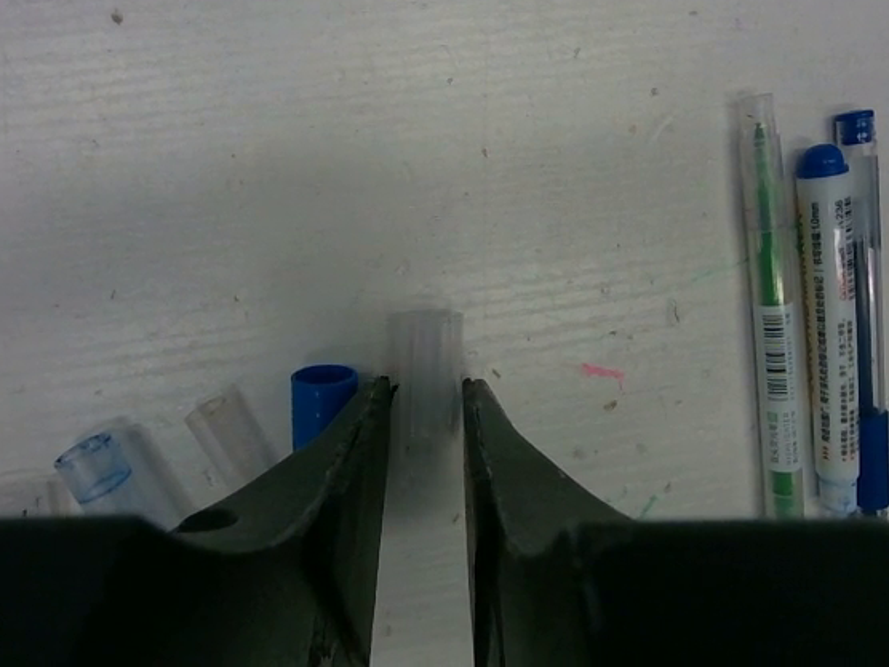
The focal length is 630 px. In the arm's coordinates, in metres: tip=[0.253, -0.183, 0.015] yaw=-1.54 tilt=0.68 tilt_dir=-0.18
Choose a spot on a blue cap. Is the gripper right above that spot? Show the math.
Blue cap: at (856, 127)
Where the gripper would land: (433, 383)
Gap right in the image ≈ 0.107 m
Gap up in the image ≈ 0.064 m
Image right, in the arm's axes = (cos(yaw), sin(yaw)) = (cos(-1.54), sin(-1.54)) = (0.031, -1.000)
Image up, in the arm's axes = (-sin(yaw), cos(yaw)) = (1.000, 0.031)
Move = gap right * image right + gap up * image up = 0.107 * (0.031, -1.000) + 0.064 * (1.000, 0.031) = (0.067, -0.105) m
Goal = tip + move = (0.253, -0.183) + (0.067, -0.105) = (0.320, -0.288) m
Length of the move = sqrt(0.067^2 + (-0.105)^2) = 0.125 m
Lined up (within 0.02 m)? 0.125 >= 0.02, so no
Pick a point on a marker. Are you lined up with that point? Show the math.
Marker: at (824, 183)
Where the gripper would land: (433, 383)
Gap right in the image ≈ 0.097 m
Gap up in the image ≈ 0.049 m
Image right, in the arm's axes = (cos(yaw), sin(yaw)) = (cos(-1.54), sin(-1.54)) = (0.031, -1.000)
Image up, in the arm's axes = (-sin(yaw), cos(yaw)) = (1.000, 0.031)
Move = gap right * image right + gap up * image up = 0.097 * (0.031, -1.000) + 0.049 * (1.000, 0.031) = (0.052, -0.095) m
Goal = tip + move = (0.253, -0.183) + (0.052, -0.095) = (0.305, -0.278) m
Length of the move = sqrt(0.052^2 + (-0.095)^2) = 0.108 m
Lined up (within 0.02 m)? 0.108 >= 0.02, so no
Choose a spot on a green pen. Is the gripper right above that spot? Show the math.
Green pen: at (765, 195)
Where the gripper would land: (433, 383)
Gap right in the image ≈ 0.082 m
Gap up in the image ≈ 0.046 m
Image right, in the arm's axes = (cos(yaw), sin(yaw)) = (cos(-1.54), sin(-1.54)) = (0.031, -1.000)
Image up, in the arm's axes = (-sin(yaw), cos(yaw)) = (1.000, 0.031)
Move = gap right * image right + gap up * image up = 0.082 * (0.031, -1.000) + 0.046 * (1.000, 0.031) = (0.049, -0.081) m
Goal = tip + move = (0.253, -0.183) + (0.049, -0.081) = (0.302, -0.264) m
Length of the move = sqrt(0.049^2 + (-0.081)^2) = 0.095 m
Lined up (within 0.02 m)? 0.095 >= 0.02, so no
